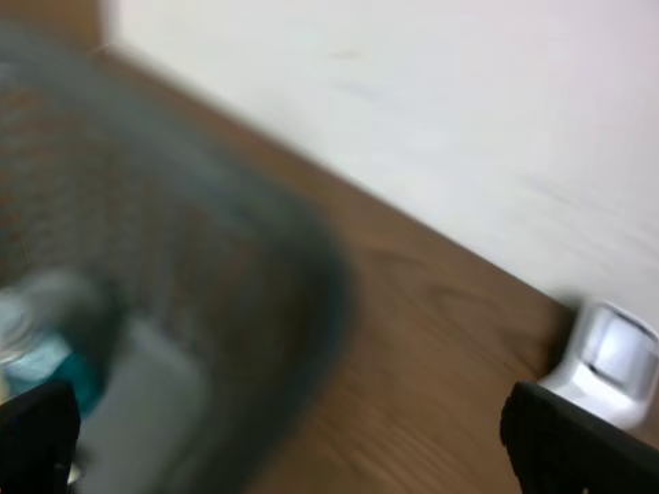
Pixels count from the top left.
tool tip to the basket @ (26, 169), distance please
32.4 centimeters.
how far left-right is the bottle @ (56, 303) relative to the hand
Left: 22.3 centimeters.
How far should the end effector advance along its axis to be level with the bottle @ (56, 303)?
29.1 centimeters.
